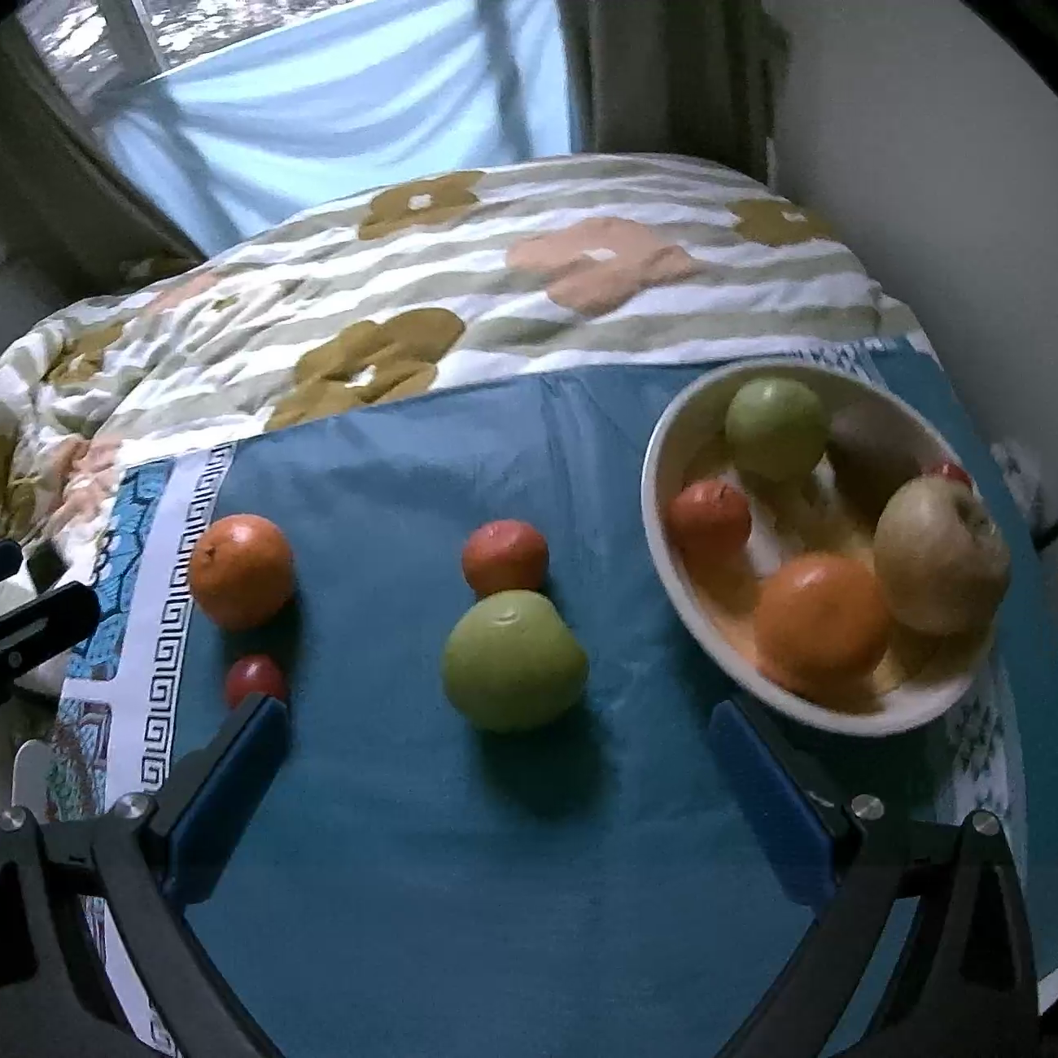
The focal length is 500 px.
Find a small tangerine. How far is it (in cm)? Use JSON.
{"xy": [504, 558], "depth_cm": 20.7}
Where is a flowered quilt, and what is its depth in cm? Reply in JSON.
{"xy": [496, 269], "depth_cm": 67.0}
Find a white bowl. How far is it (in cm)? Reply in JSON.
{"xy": [659, 522], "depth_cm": 19.8}
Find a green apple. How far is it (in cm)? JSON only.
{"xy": [514, 662], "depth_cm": 16.7}
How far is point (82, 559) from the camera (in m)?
0.570
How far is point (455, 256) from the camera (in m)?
0.715
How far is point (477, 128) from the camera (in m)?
1.006
